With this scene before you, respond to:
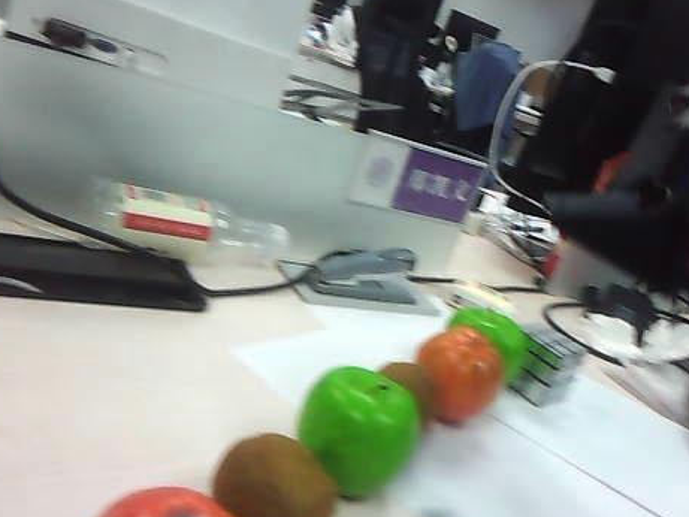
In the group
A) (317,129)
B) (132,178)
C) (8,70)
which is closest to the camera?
(8,70)

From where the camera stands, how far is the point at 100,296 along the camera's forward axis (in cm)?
57.5

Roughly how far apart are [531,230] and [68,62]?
84.7 centimetres

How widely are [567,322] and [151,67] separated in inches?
24.77

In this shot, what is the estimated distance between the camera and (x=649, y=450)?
65.3cm

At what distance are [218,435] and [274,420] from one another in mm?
49

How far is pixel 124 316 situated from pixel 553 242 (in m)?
0.831

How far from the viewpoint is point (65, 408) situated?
439mm

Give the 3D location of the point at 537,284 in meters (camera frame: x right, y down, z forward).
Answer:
(0.303, 0.041, 1.054)

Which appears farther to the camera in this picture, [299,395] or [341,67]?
[341,67]

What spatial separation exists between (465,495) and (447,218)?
0.442m

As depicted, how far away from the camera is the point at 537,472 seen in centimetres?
54.9

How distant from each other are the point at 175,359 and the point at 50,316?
0.100m

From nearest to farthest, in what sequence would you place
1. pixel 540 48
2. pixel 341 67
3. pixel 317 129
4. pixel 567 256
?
pixel 317 129
pixel 567 256
pixel 341 67
pixel 540 48

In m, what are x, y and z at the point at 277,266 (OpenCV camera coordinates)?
(-0.075, 0.009, 0.764)

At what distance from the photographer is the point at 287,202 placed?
766 mm

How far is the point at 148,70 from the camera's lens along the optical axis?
0.782m

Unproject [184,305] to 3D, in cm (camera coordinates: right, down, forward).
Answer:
(-14.1, 4.2, 60.8)

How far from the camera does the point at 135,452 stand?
423 mm

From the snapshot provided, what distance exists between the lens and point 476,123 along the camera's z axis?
3.642 m

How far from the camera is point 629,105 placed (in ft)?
3.614

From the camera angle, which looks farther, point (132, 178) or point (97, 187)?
point (132, 178)

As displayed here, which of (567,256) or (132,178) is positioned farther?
(567,256)
